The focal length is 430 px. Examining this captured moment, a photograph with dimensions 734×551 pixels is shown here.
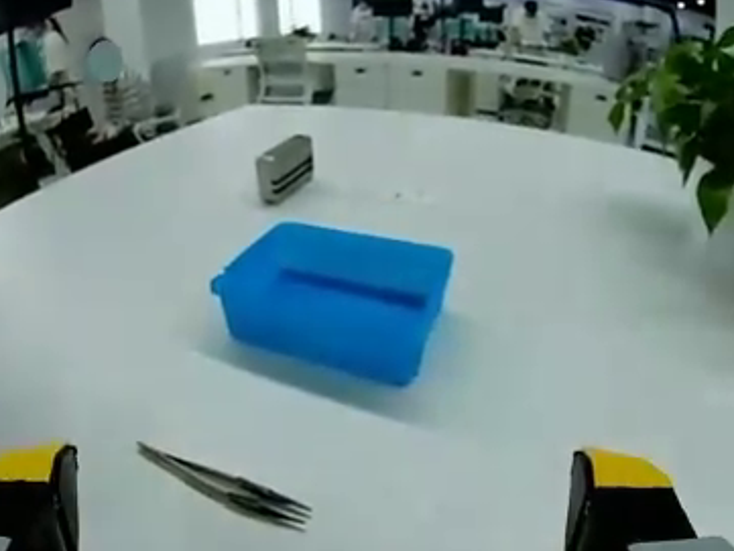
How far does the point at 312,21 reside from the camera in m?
5.627

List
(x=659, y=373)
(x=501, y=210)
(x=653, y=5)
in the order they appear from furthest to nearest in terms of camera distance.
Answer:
1. (x=653, y=5)
2. (x=501, y=210)
3. (x=659, y=373)

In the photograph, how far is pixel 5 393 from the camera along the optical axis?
252mm

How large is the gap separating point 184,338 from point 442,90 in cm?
255.2

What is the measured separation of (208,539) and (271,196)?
0.440m

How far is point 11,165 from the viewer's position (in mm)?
1782

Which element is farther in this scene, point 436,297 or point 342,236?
point 342,236

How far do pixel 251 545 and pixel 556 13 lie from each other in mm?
5979

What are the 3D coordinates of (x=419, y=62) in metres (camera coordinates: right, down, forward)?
(0.360, -1.328, 2.457)

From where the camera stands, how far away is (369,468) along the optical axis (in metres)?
0.242

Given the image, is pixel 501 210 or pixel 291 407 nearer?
pixel 291 407

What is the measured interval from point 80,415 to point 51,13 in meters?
1.834

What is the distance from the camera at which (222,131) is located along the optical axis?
948 mm

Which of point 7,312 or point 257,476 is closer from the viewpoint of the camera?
point 257,476

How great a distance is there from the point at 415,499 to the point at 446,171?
0.548 metres

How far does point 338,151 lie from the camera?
2.536ft

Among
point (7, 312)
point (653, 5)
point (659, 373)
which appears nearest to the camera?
point (659, 373)

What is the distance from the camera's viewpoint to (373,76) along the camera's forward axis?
2.608 meters

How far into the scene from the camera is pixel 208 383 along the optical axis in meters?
0.295

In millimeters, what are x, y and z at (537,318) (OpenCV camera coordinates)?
(153, 39, 363)

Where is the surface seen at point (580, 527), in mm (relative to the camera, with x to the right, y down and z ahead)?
(49, 56, 76)

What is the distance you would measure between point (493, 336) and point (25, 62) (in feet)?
6.450

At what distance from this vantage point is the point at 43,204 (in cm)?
59.2
